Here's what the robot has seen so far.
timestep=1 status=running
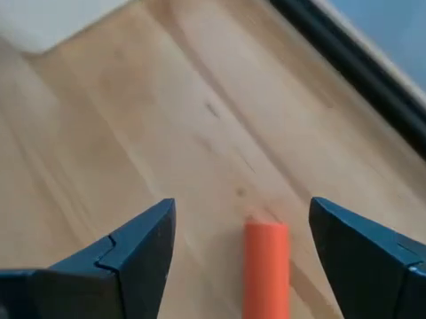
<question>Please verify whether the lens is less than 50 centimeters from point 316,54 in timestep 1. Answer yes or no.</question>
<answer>Yes</answer>
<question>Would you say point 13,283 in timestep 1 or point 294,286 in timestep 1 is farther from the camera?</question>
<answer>Point 294,286 in timestep 1</answer>
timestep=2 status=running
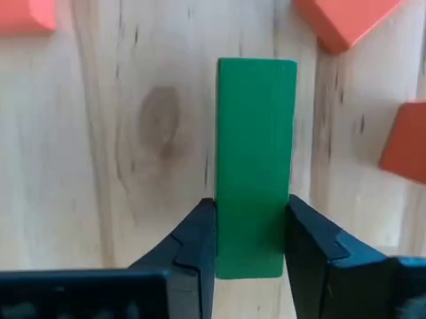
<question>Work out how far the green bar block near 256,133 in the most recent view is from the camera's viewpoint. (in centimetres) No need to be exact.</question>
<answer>Roughly 10 centimeters</answer>
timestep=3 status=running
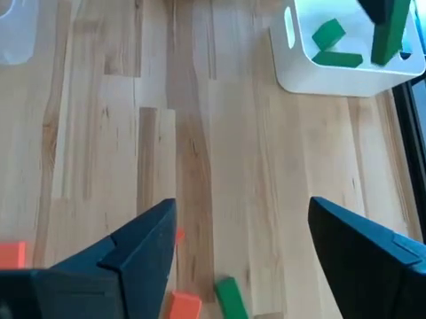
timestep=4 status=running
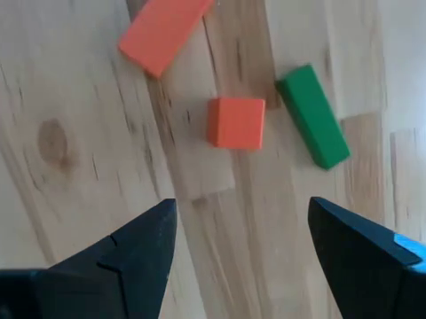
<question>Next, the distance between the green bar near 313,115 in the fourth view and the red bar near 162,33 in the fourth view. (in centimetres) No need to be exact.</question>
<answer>Roughly 11 centimeters</answer>
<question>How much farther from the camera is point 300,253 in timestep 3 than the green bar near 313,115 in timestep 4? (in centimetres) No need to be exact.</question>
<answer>17 centimeters</answer>
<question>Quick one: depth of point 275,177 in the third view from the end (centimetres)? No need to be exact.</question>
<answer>Roughly 10 centimeters</answer>
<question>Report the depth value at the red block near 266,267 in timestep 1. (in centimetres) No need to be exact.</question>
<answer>Roughly 18 centimeters</answer>
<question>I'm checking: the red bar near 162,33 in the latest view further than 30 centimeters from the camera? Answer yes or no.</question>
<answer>No</answer>
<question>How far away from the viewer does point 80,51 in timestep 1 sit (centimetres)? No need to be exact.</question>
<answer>Roughly 27 centimeters</answer>
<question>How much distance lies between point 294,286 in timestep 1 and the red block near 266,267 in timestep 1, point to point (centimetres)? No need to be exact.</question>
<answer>Roughly 4 centimeters</answer>
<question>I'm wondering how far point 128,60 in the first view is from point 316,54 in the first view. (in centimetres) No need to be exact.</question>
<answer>Roughly 17 centimeters</answer>
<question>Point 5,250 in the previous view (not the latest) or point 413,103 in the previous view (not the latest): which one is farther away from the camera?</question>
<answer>Point 413,103 in the previous view (not the latest)</answer>
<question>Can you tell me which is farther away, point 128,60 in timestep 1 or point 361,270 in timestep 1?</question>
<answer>Point 128,60 in timestep 1</answer>
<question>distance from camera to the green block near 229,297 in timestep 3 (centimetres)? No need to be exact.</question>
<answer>Roughly 32 centimeters</answer>
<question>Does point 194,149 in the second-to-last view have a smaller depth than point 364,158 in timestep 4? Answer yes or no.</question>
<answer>No</answer>
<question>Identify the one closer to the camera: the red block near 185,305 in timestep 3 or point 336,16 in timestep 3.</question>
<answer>The red block near 185,305 in timestep 3</answer>
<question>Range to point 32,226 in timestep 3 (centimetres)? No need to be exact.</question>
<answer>Roughly 30 centimeters</answer>
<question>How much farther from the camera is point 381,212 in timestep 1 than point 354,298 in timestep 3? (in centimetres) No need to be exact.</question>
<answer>14 centimeters</answer>
